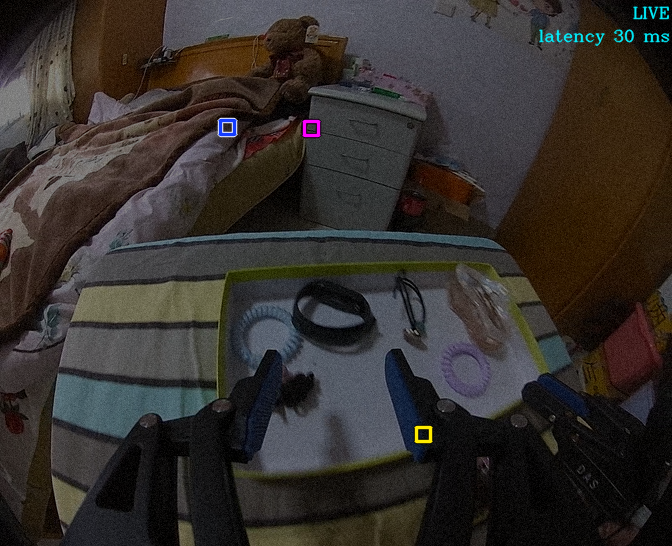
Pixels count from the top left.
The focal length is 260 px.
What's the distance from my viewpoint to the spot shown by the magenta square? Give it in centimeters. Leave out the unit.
79.1
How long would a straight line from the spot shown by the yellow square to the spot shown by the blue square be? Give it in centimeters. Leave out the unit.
80.1
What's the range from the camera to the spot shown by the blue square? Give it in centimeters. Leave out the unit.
59.2
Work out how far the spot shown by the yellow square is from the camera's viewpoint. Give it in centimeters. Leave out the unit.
6.7
